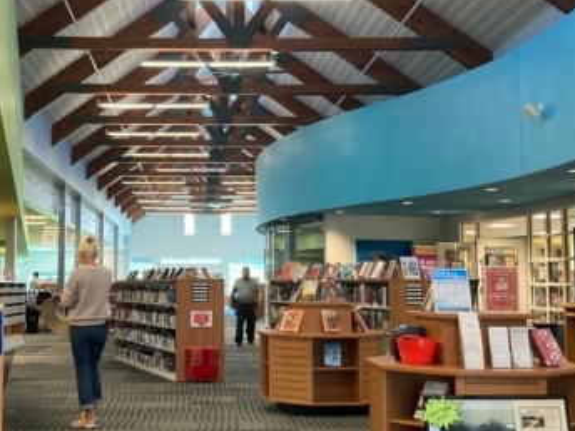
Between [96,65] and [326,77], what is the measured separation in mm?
5692

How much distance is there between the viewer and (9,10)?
8.18 metres

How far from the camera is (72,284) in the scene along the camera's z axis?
635 cm

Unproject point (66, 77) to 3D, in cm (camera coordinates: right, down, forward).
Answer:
(-458, -286, 1602)

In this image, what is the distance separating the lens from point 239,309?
15130 mm

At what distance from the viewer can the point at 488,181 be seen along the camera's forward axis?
37.7ft

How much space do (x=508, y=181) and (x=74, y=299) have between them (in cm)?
692

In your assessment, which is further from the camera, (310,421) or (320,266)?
(320,266)

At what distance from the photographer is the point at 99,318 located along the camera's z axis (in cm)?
639

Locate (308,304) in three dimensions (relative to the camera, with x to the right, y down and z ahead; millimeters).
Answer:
(194, 876, 7836)

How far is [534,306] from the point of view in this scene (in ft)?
47.5

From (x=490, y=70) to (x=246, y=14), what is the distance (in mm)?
6302

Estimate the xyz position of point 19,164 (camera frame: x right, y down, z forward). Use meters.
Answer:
(-4.29, -0.82, 12.31)

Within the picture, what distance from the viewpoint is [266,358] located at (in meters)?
8.05

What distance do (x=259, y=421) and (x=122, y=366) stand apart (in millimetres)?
5073

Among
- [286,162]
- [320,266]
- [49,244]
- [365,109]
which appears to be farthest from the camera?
[49,244]

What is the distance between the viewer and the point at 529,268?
48.8ft

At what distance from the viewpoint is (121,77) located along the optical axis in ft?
61.9

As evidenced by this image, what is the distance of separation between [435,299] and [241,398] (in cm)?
417

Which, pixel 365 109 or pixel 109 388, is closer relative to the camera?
pixel 109 388

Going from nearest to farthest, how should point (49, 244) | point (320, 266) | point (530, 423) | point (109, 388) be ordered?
point (530, 423) → point (109, 388) → point (320, 266) → point (49, 244)

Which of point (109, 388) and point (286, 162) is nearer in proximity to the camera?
point (109, 388)

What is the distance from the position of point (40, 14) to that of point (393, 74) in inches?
303
